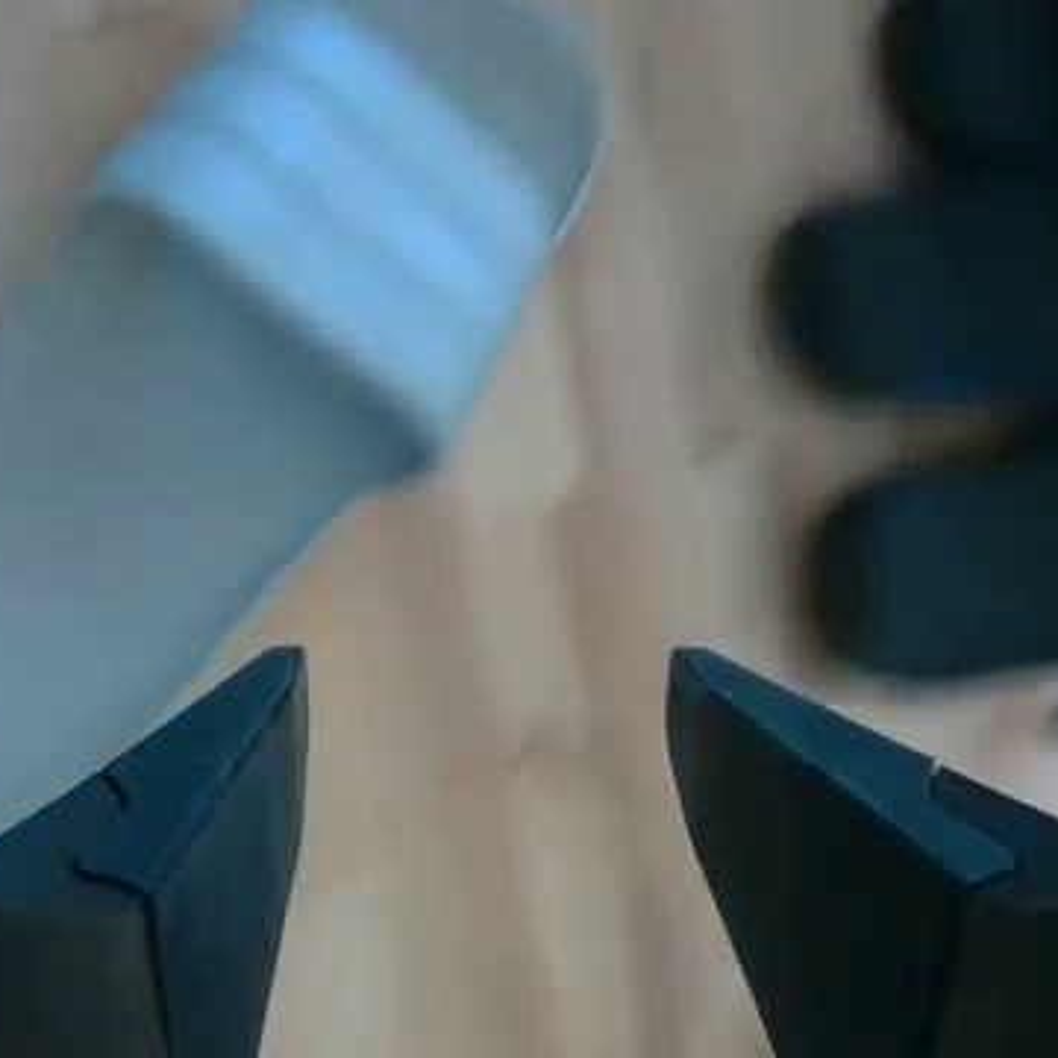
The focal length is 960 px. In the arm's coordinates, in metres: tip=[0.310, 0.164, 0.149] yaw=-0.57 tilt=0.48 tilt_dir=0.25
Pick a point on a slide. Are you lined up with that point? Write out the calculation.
Slide: pixel (192, 383)
Where the gripper would land: (262, 587)
Offset right in the image ≈ -0.020 m
Offset up in the image ≈ 0.055 m
Image right, in the arm's axes = (cos(yaw), sin(yaw)) = (cos(-0.57), sin(-0.57)) = (0.842, -0.540)
Image up, in the arm's axes = (-sin(yaw), cos(yaw)) = (0.540, 0.842)
Move = offset right × image right + offset up × image up = -0.020 × (0.842, -0.540) + 0.055 × (0.540, 0.842) = (0.013, 0.057) m
Target = tip + move = (0.310, 0.164) + (0.013, 0.057) = (0.323, 0.221) m
Length of the move = √(0.013² + 0.057²) = 0.058 m
Lined up (within 0.02 m)? 0.058 ≥ 0.02, so no
